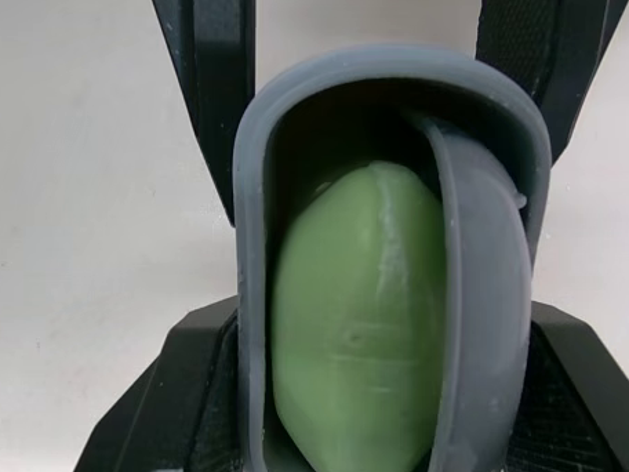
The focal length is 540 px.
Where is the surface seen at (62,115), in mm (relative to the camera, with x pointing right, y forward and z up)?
(-77, 166, 37)

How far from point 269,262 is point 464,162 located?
28 millimetres

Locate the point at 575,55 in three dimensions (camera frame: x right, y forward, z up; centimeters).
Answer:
(3.5, 7.3, 2.4)

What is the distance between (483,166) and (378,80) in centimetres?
1.8

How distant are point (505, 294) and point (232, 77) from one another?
0.148 ft

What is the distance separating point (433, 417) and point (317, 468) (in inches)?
0.67

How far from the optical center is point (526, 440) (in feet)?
0.23

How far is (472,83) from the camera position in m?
0.07

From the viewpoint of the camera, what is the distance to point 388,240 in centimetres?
5.9

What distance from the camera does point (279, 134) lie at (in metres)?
0.07

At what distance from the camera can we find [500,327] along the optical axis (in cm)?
6.0

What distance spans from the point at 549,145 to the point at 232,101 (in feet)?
0.14

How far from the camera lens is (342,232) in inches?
2.42

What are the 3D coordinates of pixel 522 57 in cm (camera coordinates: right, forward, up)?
(2.9, 7.8, 2.5)

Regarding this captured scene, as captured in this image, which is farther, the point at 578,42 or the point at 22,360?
the point at 22,360

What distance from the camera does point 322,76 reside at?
0.211 feet

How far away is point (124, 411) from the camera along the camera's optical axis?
6.2 centimetres

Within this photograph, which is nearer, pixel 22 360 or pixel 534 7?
pixel 534 7

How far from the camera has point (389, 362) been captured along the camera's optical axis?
0.06 m
